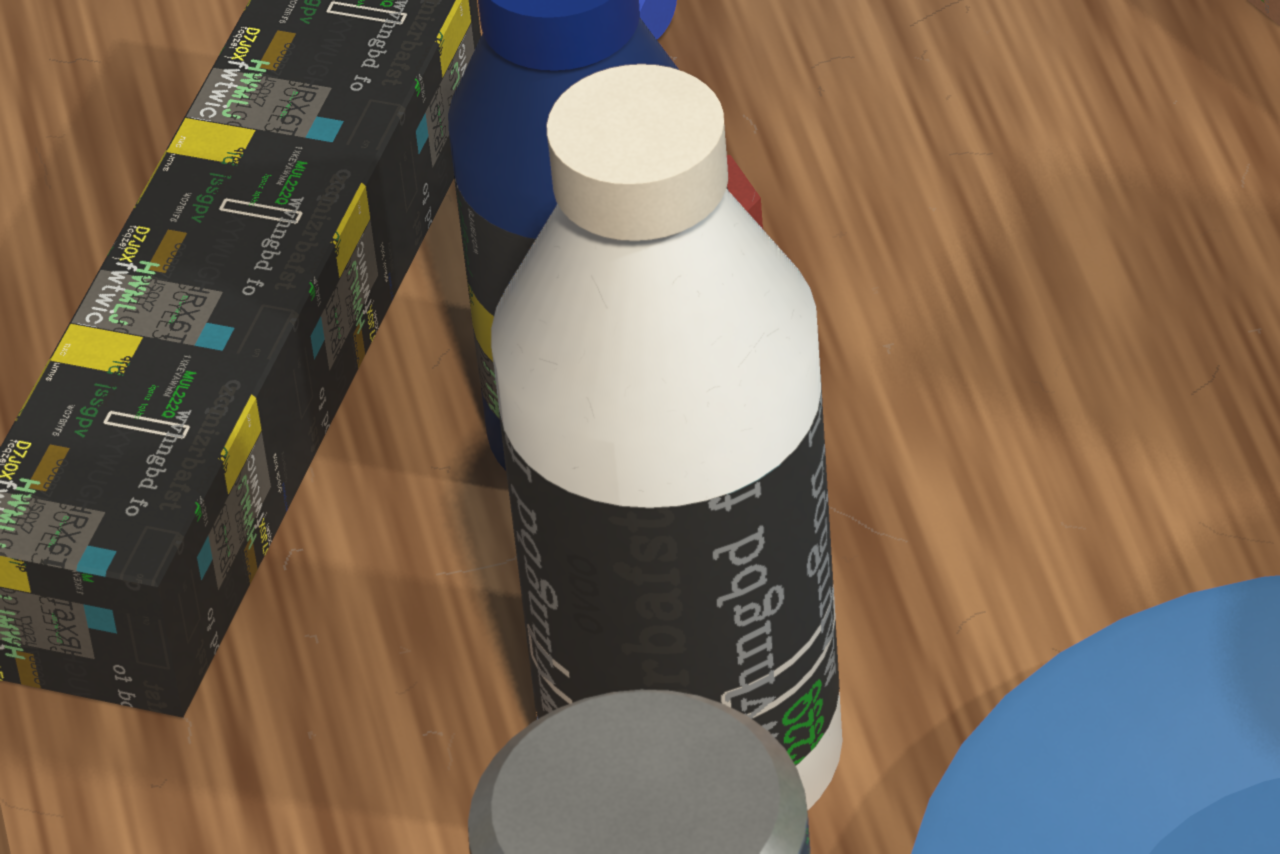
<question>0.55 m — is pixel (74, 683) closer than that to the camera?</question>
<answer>Nope.</answer>
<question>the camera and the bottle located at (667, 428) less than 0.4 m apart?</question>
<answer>Nope.</answer>
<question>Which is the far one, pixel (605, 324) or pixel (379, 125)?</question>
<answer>Pixel (379, 125) is the more distant one.</answer>
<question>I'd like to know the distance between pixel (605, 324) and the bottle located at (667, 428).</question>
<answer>~0.021 m</answer>
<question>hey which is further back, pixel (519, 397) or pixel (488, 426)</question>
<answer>Pixel (488, 426) lies farther out.</answer>
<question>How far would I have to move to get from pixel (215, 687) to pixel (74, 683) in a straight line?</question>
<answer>About 0.027 m, straight-line.</answer>
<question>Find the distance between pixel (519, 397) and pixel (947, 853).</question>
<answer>Estimated: 0.120 m.</answer>
